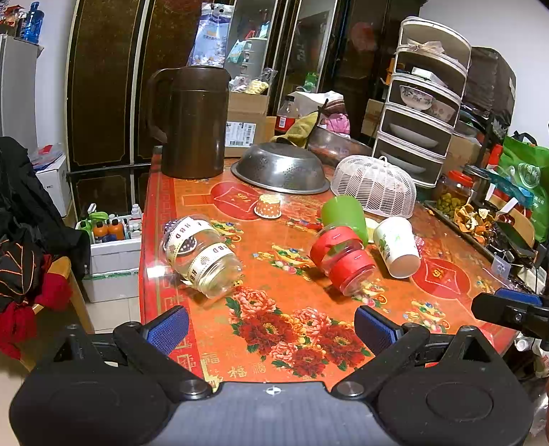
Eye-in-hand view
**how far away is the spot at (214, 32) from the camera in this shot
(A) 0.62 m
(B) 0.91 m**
(B) 0.91 m

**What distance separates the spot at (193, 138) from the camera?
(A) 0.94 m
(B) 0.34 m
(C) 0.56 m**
(C) 0.56 m

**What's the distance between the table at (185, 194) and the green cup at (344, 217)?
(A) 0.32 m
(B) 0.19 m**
(A) 0.32 m

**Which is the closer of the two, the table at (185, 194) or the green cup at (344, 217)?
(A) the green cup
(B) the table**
(A) the green cup

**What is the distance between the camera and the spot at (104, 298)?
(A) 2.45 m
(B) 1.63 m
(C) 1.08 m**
(C) 1.08 m

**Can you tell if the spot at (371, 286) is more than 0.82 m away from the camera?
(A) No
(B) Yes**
(A) No

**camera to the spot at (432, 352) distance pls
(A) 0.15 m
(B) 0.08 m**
(B) 0.08 m

